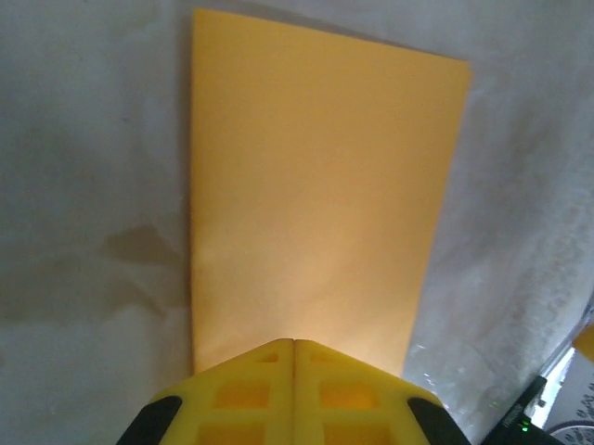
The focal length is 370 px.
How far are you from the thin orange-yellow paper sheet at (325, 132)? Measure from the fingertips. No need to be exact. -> Approximately 6 cm.
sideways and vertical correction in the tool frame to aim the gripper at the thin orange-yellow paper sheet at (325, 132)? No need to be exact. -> 1 cm to the right, then 5 cm up.
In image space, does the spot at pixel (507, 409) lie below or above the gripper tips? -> Below.
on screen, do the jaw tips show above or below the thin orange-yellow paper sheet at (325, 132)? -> Below.
